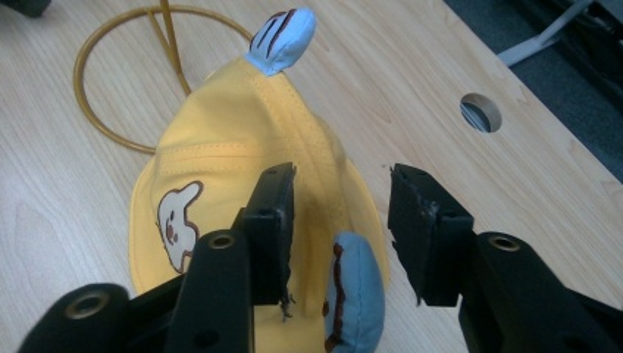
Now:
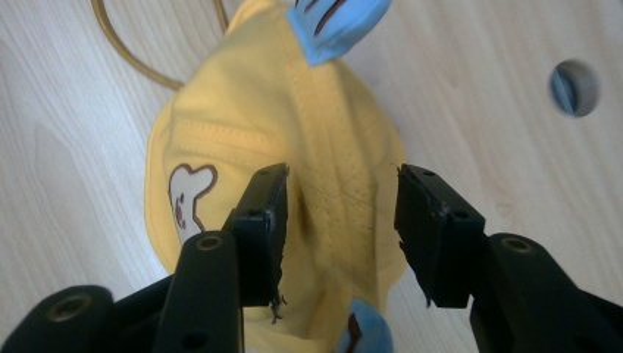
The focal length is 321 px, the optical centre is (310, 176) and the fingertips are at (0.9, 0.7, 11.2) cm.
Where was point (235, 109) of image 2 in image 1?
[212, 131]
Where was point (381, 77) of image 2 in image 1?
[329, 123]
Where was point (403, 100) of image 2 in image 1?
[351, 138]
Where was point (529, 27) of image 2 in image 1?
[432, 75]
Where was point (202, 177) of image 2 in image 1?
[189, 191]
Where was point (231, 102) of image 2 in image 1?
[209, 125]
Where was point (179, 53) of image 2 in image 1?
[154, 126]
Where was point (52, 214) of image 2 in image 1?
[28, 286]
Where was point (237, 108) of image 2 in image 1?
[214, 128]
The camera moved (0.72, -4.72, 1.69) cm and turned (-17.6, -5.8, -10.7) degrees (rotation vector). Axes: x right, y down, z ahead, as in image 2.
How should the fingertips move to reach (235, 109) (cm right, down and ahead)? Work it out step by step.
Match in image 1: (212, 131)
Lens distortion: small
With the camera's turn undone = (212, 131) rotated by (17.6, 5.8, 10.7) degrees = (259, 9)
Parallax in y = 9 - 109 = -100 px
Pixels from centre = 9 - 176 = -167 px
Depth = (focal length * move down - pixels from centre * move ahead) / parallax = (321 * (-4.72) - (-167) * 1.69) / (-100) = (-1515.12 - (-282.23)) / (-100) = -1232.89 / (-100) = 12.3 cm
Right of the camera = (x - centre x) * depth / focal length = (235 - 310) * 12.3 / 321 = -2.9 cm
Down from the camera = (y - centre y) * depth / focal length = (109 - 176) * 12.3 / 321 = -2.6 cm
Offset = (right, down, depth) - fingertips = (-2.9, -2.6, 12.3) - (0.9, 0.7, 11.2) = (-3.8, -3.3, 1.1) cm
If I closed now, would that point be between the fingertips? no
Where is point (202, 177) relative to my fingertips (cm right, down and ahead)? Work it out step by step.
Match in image 1: (189, 191)
Lens distortion: small
With the camera's turn undone = (189, 191) rotated by (17.6, 5.8, 10.7) degrees = (229, 72)
Parallax in y = 72 - 177 = -105 px
Pixels from centre = 72 - 176 = -104 px
Depth = (focal length * move down - pixels from centre * move ahead) / parallax = (321 * (-4.72) - (-104) * 1.69) / (-105) = (-1515.12 - (-175.76)) / (-105) = -1339.36 / (-105) = 12.8 cm
Right of the camera = (x - centre x) * depth / focal length = (202 - 310) * 12.8 / 321 = -4.3 cm
Down from the camera = (y - centre y) * depth / focal length = (177 - 176) * 12.8 / 321 = 0.0 cm
Offset = (right, down, depth) - fingertips = (-4.3, 0.0, 12.8) - (0.9, 0.7, 11.2) = (-5.2, -0.7, 1.6) cm
If I closed now, would that point be between the fingertips? no
